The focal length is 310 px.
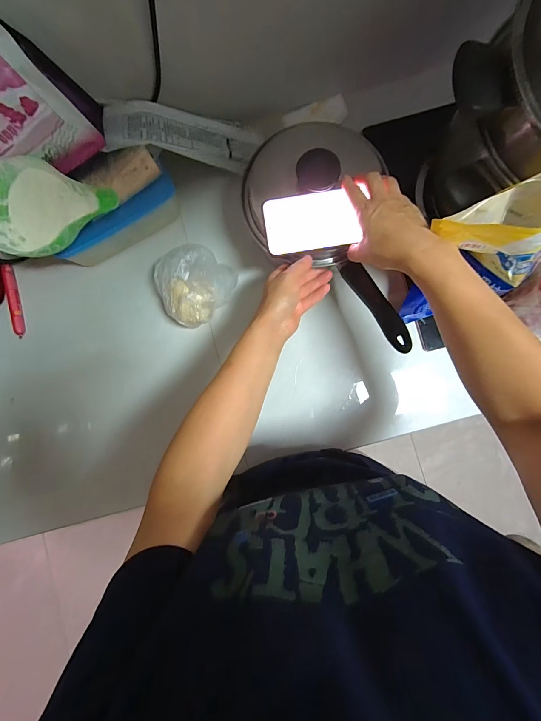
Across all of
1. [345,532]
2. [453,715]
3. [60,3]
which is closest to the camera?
[453,715]

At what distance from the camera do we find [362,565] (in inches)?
7.99

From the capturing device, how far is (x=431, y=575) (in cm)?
18.1

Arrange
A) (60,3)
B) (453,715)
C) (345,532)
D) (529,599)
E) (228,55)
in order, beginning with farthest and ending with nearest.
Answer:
(228,55) → (60,3) → (345,532) → (529,599) → (453,715)

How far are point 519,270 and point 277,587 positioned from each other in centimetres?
39.2

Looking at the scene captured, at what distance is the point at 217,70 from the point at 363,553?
2.241 ft

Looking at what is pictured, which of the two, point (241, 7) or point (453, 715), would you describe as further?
point (241, 7)

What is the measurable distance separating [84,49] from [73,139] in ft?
0.345

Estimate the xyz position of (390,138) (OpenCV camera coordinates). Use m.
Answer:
(0.200, -0.370, 0.521)

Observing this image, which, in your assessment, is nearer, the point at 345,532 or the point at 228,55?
the point at 345,532

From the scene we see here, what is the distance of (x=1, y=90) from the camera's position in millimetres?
365

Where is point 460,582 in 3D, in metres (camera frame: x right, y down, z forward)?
(0.106, 0.124, 0.174)

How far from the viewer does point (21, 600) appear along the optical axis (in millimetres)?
1314

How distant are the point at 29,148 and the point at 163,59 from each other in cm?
23.4

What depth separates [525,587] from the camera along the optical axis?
0.169m

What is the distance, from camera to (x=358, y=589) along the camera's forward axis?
0.188 metres

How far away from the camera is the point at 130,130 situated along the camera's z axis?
1.451ft

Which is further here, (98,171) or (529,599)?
(98,171)

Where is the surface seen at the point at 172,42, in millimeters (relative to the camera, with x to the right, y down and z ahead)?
(-144, -464, 456)

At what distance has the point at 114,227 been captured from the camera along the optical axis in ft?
1.608

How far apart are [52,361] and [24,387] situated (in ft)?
0.204

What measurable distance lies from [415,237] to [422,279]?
1.82 inches

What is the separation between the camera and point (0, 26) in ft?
1.071
